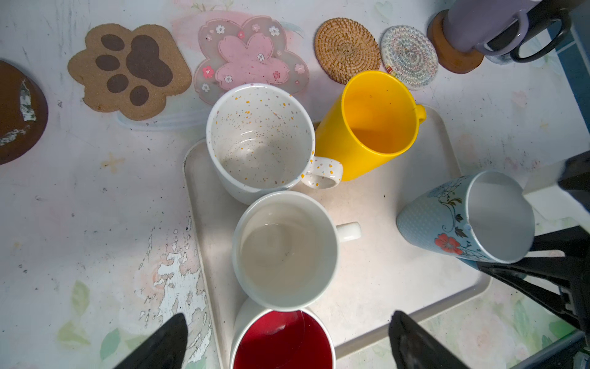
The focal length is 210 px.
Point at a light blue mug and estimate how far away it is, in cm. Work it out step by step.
Position in the image: (466, 205)
Opposite edges: (463, 258), (468, 176)
Span in pixels = sqrt((468 - 463)**2 + (258 - 176)**2) = 82 px
Real span ~ 7.7 cm
Distance from the camera = focal length * real span / span in pixels = 210 * 7.7 / 82 = 19.7 cm
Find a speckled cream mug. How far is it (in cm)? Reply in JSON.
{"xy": [259, 132], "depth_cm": 24.7}
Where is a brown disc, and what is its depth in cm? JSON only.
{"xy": [347, 49], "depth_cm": 31.3}
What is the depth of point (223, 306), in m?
0.23
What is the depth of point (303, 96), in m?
0.29
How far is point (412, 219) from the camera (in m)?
0.26
